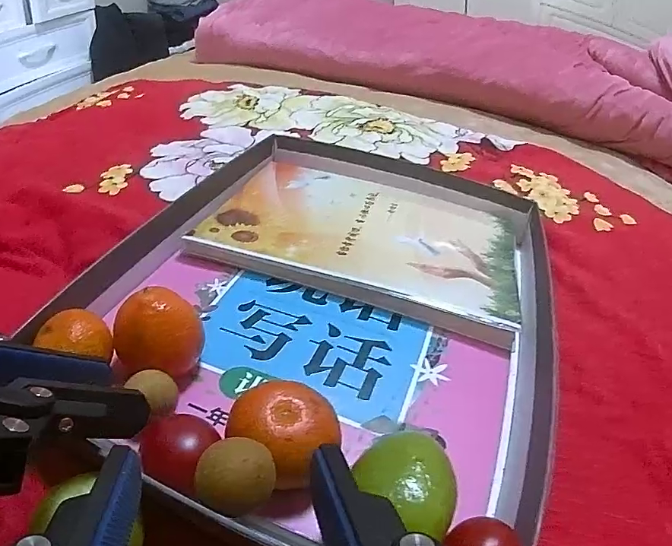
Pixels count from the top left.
1. How far back from the lens is point (x=282, y=210)? Tell me briefly.
Roughly 31.8 centimetres.
2. How far apart are point (x=546, y=164) and point (x=305, y=57) in real space, point to point? Tell me briefly.
Best guess: 43.6 centimetres.
3. Let me know the depth of point (x=225, y=216). Answer in a sentence.
Point (x=225, y=216) sits about 30.1 centimetres away.
